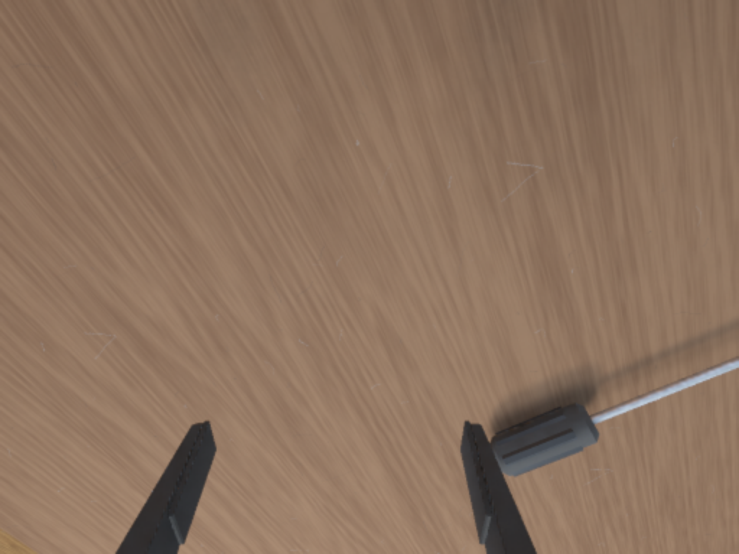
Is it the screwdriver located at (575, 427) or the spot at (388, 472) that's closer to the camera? screwdriver located at (575, 427)
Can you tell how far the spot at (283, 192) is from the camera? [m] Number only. 0.169
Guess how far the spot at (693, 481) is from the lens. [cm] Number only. 26.6
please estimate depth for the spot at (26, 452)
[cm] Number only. 23.8
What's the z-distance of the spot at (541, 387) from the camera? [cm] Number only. 22.4
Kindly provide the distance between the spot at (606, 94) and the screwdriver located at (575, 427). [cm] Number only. 14.7
